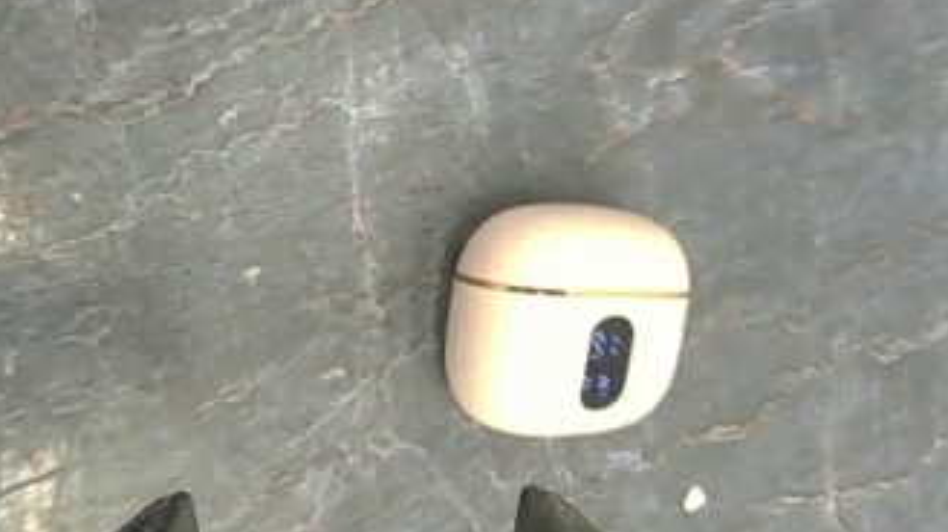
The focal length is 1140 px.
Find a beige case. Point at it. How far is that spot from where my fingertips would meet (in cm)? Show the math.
Where the fingertips would meet: at (356, 526), depth: about 14.9 cm
Beige case: at (547, 270), depth: about 20.6 cm
Forward = object depth - fingertip depth = 20.6 - 14.9 = 5.7 cm
Right of the fingertips: about 3.4 cm
Down from the fingertips: about -3.9 cm
Distance = sqrt(forward^2 + right^2 + down^2) = sqrt(5.7^2 + 3.4^2 + (-3.9)^2) = 7.7 cm
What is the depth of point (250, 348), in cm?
20.1
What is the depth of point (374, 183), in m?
0.207
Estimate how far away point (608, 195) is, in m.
0.240
